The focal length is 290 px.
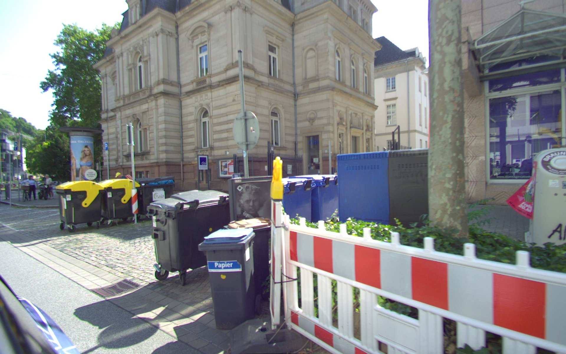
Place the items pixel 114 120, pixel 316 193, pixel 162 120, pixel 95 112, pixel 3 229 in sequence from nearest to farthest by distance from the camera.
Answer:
1. pixel 316 193
2. pixel 3 229
3. pixel 162 120
4. pixel 114 120
5. pixel 95 112

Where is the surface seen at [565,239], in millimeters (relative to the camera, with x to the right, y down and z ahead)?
(3727, 808, 3822)

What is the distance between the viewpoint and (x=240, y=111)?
454 centimetres

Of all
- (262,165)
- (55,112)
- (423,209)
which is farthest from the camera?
(55,112)

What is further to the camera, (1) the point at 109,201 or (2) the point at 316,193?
(1) the point at 109,201

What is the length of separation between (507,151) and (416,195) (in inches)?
257

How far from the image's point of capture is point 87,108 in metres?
33.4

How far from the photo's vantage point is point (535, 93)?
28.8 feet

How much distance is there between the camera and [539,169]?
8665 millimetres

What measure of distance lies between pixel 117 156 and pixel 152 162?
915cm

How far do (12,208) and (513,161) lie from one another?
2457 cm

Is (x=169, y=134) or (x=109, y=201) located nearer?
(x=109, y=201)

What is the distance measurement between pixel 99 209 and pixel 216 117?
10.7 metres

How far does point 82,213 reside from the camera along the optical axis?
8675 millimetres

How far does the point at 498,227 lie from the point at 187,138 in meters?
18.5

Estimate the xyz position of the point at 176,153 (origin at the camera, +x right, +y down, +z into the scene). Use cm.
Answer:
(-720, -153, 2066)

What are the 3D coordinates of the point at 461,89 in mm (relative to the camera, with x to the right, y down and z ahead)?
(1505, -693, 2416)

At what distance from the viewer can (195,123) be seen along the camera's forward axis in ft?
65.2

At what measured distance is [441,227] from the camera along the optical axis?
15.3ft

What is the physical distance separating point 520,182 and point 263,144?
517 inches

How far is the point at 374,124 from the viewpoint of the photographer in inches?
1032

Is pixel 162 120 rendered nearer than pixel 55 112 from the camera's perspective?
Yes

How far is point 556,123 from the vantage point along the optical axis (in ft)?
27.8
